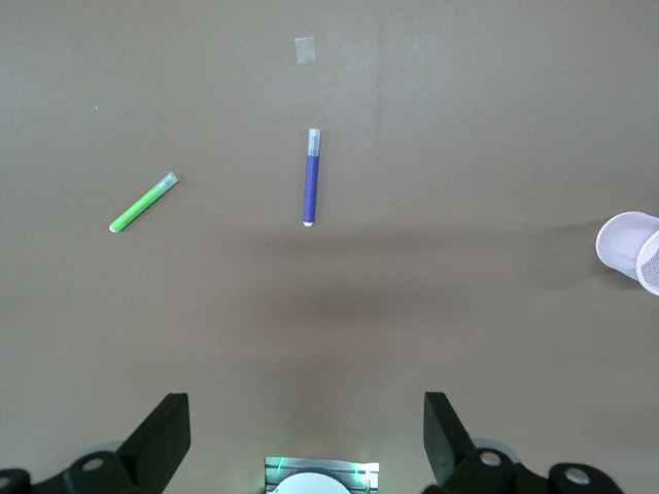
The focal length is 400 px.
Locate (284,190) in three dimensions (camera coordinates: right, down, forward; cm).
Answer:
(-6.7, -8.5, 56.1)

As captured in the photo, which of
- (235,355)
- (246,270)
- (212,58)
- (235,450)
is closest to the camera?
(212,58)

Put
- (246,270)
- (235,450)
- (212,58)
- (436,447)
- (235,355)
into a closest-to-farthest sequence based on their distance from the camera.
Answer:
(436,447) → (212,58) → (246,270) → (235,355) → (235,450)

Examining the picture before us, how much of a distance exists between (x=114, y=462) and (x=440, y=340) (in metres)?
0.542

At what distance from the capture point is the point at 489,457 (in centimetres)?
10.4

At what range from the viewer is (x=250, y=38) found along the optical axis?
512 millimetres

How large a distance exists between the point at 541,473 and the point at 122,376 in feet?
2.330

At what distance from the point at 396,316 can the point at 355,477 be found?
307mm

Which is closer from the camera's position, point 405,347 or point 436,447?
point 436,447

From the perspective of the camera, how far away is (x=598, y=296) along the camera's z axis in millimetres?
554

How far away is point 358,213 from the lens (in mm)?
558

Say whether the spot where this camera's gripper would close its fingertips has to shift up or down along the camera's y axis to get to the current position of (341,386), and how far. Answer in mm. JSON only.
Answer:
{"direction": "down", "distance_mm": 152}

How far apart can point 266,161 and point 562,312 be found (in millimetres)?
471

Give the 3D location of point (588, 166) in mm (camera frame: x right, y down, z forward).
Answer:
(330, -110, 511)

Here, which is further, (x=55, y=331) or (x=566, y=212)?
(x=55, y=331)

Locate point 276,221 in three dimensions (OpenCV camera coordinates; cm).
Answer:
(-8.1, -4.3, 57.3)

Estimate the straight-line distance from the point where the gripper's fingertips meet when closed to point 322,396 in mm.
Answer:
507

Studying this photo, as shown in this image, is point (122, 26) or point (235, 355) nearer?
point (122, 26)

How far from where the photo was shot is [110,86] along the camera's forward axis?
1.793 ft

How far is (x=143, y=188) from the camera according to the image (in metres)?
0.580

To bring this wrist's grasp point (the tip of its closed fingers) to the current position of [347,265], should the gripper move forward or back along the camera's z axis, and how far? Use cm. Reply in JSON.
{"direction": "forward", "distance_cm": 41.5}

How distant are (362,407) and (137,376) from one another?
380 mm

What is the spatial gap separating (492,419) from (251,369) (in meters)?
0.388

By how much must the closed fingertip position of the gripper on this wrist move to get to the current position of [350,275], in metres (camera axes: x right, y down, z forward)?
(0.036, -0.028, 0.418)

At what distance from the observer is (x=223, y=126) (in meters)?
0.545

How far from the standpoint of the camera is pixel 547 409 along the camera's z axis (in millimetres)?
607

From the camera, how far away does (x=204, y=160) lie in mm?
560
